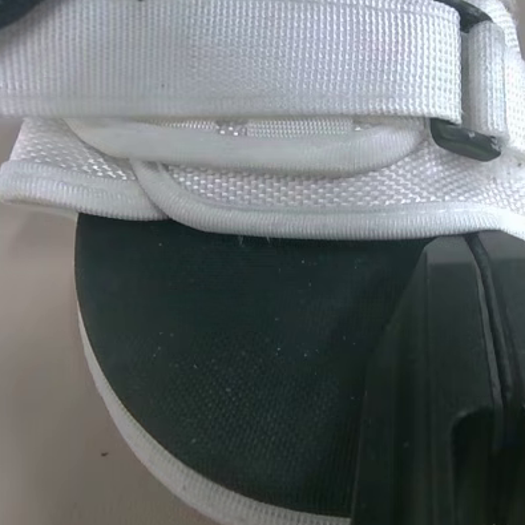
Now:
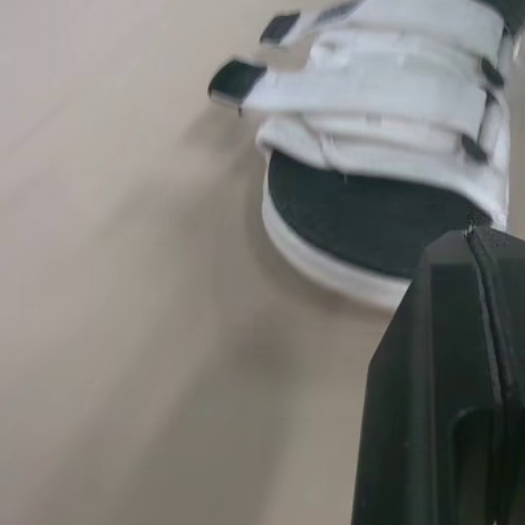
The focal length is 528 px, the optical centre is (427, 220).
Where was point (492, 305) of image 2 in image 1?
on the gripper
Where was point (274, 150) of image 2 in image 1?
moved
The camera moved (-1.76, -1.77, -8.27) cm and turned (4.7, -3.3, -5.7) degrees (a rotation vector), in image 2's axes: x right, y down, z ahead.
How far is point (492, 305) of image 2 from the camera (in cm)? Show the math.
Match in image 1: it moves with the camera, so can't triangulate
Depth by eye ≈ 6.6 cm
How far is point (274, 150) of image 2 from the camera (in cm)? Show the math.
Match in image 1: it moved, so can't triangulate
Depth by eye ≈ 19.7 cm
